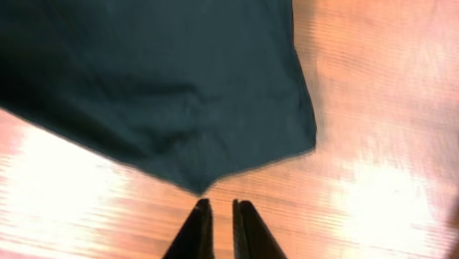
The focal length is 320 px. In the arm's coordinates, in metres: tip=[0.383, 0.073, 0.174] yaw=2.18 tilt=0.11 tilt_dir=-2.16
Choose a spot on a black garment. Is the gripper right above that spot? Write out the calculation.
Black garment: at (105, 22)
Going straight down, the gripper lands at: (239, 72)
Offset right in the image ≈ -0.105 m
Offset up in the image ≈ 0.037 m
Image right, in the arm's axes = (cos(yaw), sin(yaw)) = (cos(2.18), sin(2.18)) = (-0.572, 0.820)
Image up, in the arm's axes = (-sin(yaw), cos(yaw)) = (-0.820, -0.572)
Move = offset right × image right + offset up × image up = -0.105 × (-0.572, 0.820) + 0.037 × (-0.820, -0.572) = (0.030, -0.107) m
Target = tip + move = (0.383, 0.073) + (0.030, -0.107) = (0.413, -0.034) m
Length of the move = √(0.030² + (-0.107)²) = 0.111 m
Lined up (within 0.02 m)? 0.111 ≥ 0.02, so no
